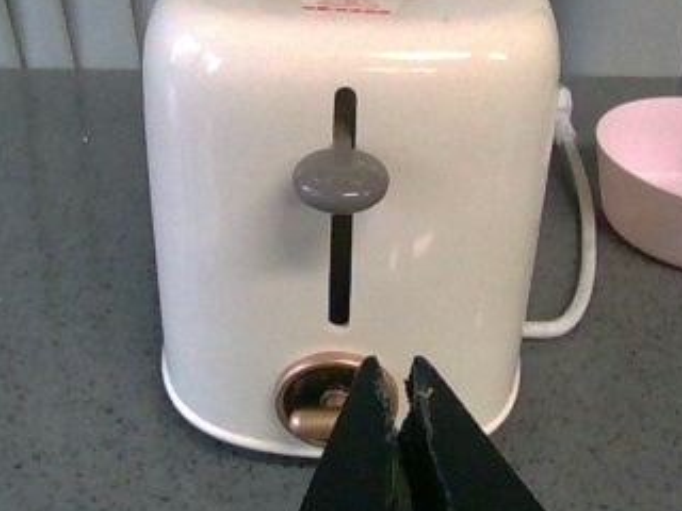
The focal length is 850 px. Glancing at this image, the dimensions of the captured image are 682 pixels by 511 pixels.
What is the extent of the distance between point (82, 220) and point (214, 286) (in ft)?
0.67

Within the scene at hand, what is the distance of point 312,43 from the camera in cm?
22.0

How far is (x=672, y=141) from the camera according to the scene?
18.53 inches

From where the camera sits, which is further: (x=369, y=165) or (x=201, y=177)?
(x=201, y=177)

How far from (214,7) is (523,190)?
0.10m

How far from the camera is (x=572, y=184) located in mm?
472

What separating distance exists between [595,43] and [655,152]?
0.519 ft

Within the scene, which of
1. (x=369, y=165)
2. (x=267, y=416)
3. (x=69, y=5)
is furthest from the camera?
(x=69, y=5)

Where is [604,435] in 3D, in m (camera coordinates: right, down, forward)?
(0.097, 0.066, 0.323)

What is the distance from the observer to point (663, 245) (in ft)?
1.33

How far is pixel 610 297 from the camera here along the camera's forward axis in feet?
1.28

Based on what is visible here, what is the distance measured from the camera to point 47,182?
1.517ft

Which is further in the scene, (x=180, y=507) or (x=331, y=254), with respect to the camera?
(x=180, y=507)

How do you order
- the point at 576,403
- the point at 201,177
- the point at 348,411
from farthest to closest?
the point at 576,403
the point at 201,177
the point at 348,411

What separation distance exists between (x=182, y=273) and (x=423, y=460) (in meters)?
0.19

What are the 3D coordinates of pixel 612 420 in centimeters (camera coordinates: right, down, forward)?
(10.2, 6.2, 33.0)

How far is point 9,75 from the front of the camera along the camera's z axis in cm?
58.2

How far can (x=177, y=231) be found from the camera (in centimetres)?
25.2

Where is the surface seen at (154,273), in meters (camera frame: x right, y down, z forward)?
(-0.087, 0.008, 0.396)

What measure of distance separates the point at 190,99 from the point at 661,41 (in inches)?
18.30

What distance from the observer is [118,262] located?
40.1 cm

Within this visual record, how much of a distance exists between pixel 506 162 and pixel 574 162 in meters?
0.25

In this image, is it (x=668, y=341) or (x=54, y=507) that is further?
(x=668, y=341)
